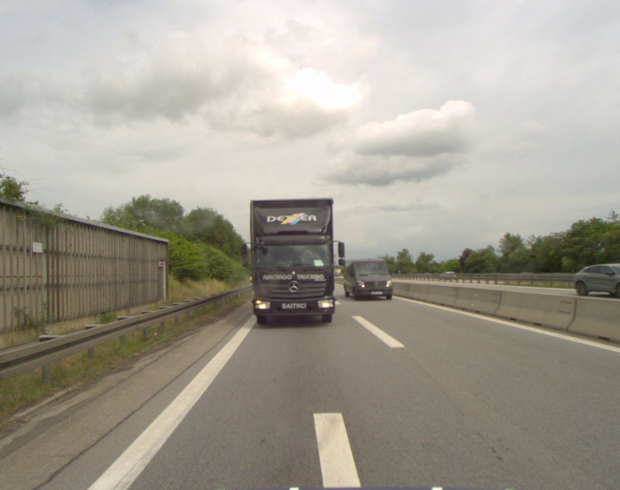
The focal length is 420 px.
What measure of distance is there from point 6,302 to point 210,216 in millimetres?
50333

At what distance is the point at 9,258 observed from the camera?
7865 mm

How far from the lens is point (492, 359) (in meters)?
7.64

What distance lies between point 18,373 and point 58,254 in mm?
5706

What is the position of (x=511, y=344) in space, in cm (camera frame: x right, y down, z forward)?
(423, 213, 899)

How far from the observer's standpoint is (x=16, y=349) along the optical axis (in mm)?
7843

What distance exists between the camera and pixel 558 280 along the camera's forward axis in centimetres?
2331

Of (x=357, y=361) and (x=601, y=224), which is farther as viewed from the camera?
(x=601, y=224)

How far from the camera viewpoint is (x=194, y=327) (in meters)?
12.6

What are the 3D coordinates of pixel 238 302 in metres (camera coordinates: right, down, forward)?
(-3.83, 3.05, 21.89)

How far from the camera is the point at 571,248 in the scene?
72.2 meters

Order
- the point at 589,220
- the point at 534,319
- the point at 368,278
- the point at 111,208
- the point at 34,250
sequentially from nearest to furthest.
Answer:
the point at 34,250
the point at 534,319
the point at 368,278
the point at 111,208
the point at 589,220

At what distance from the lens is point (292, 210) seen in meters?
13.3

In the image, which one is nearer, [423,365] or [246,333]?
[423,365]

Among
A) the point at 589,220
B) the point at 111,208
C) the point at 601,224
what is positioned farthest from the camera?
the point at 589,220

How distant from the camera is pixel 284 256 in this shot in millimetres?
12860

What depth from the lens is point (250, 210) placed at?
43.4ft

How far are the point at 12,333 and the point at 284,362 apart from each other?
5.32m

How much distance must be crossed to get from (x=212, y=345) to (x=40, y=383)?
4083mm

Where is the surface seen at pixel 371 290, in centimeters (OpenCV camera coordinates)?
(334, 258, 2340)

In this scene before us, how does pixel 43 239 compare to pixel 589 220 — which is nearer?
pixel 43 239

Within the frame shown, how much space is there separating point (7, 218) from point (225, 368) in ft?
16.5

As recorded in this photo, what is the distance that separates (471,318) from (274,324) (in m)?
6.37
